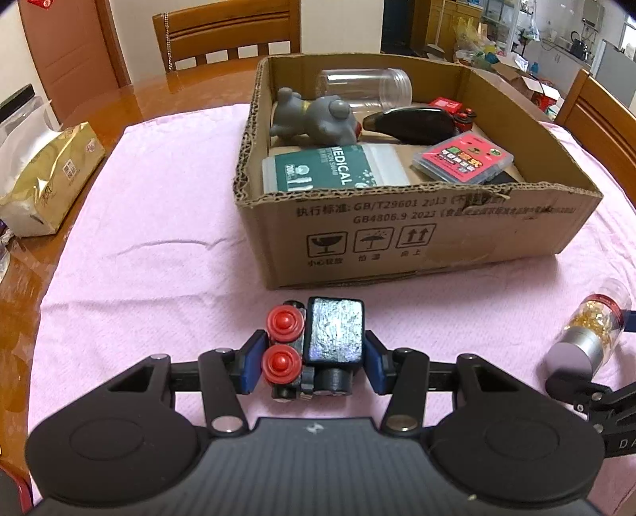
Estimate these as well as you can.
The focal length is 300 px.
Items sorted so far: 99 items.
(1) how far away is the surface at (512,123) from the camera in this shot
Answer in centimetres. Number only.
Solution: 22.5
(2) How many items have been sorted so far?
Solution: 99 items.
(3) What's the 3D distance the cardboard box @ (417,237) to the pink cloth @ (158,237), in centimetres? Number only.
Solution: 18.5
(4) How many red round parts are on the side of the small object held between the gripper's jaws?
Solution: Two red round parts.
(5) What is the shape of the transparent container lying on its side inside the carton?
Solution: Cylindrical.
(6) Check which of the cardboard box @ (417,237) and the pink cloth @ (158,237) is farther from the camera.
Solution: pink cloth
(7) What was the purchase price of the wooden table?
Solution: The price of the table cannot be determined from the photo.
